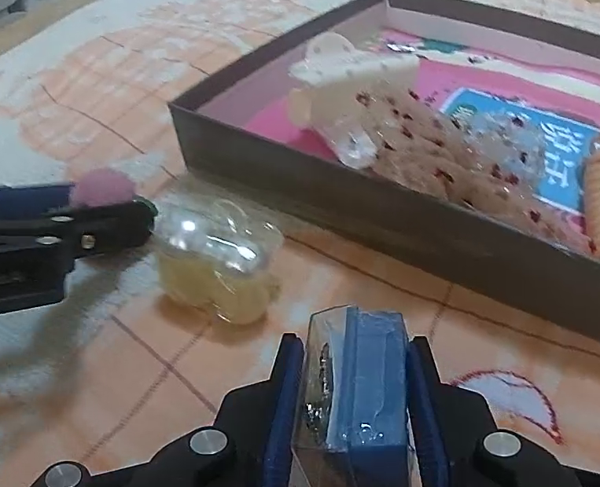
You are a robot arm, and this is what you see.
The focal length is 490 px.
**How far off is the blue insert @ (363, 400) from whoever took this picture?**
It's 9.8 cm away.

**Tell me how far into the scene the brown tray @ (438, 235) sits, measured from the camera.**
About 16.9 cm from the camera.

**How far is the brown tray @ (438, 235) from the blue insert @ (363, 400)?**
It comes to 8.8 cm.

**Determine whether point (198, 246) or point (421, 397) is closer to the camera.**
The closer one is point (421, 397).

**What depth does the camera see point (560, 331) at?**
Roughly 15.9 cm from the viewpoint.

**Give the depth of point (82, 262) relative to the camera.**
Approximately 19.9 cm.

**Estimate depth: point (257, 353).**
16.4 cm from the camera.

